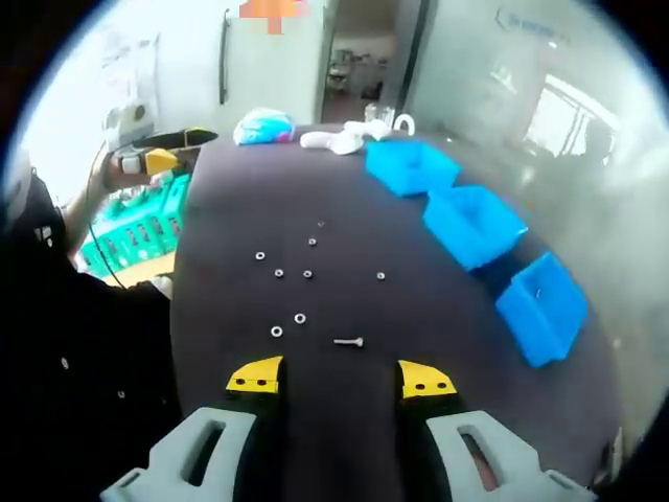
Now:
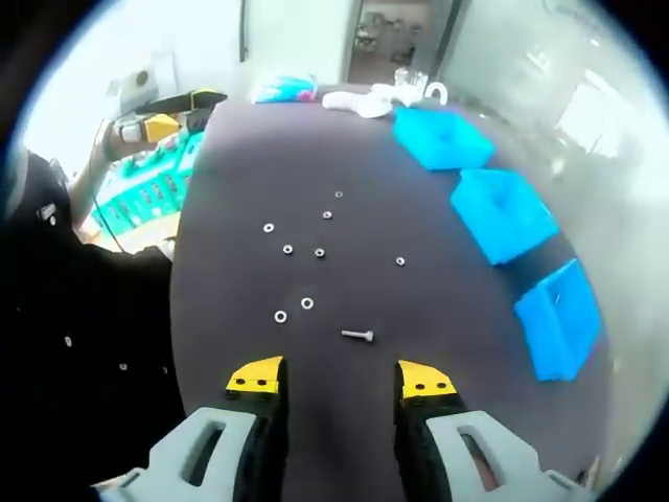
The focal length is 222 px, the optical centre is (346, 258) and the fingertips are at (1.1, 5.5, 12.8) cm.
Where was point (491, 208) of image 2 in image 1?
[462, 220]
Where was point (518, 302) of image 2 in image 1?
[498, 300]
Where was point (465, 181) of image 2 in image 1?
[433, 199]
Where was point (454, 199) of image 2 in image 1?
[425, 217]
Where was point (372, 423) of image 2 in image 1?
[371, 423]
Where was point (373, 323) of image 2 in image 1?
[362, 331]
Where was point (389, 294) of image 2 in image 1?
[374, 305]
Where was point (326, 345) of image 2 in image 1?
[320, 353]
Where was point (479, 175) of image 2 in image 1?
[447, 192]
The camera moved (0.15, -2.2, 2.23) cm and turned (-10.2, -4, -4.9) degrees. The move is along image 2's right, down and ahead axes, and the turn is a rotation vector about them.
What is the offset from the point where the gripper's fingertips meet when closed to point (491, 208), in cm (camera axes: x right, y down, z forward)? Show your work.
In image 1: (462, 220)
Lens distortion: too large to triangulate
Depth by eye ≈ 20.6 cm
Right of the camera ≈ 16.2 cm
Down from the camera ≈ -5.6 cm
From the fingertips = (right, down, depth) - fingertips = (16.2, -5.6, 20.6) - (1.1, 5.5, 12.8) = (15.1, -11.1, 7.8) cm
Between the fingers? no
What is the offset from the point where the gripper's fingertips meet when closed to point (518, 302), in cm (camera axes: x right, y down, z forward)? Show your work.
In image 1: (498, 300)
Lens distortion: significant, but it mostly cancels in the depth
Without the rotation = (498, 300) rotated by (10.2, 4, 4.9) degrees = (515, 275)
Parallax in y = 275 - 302 = -27 px
Pixels from centre = 275 - 258 = 17 px
Depth = (focal length · move down - pixels from centre · move ahead) / parallax = (222 · (-2.2) - 17 · 2.23) / (-27) = (-488.4 - 37.91) / (-27) = -526.31 / (-27) = 19.5 cm
Right of the camera ≈ 19.8 cm
Down from the camera ≈ 5.1 cm
From the fingertips = (right, down, depth) - fingertips = (19.8, 5.1, 19.5) - (1.1, 5.5, 12.8) = (18.7, -0.4, 6.7) cm
Between the fingers? no
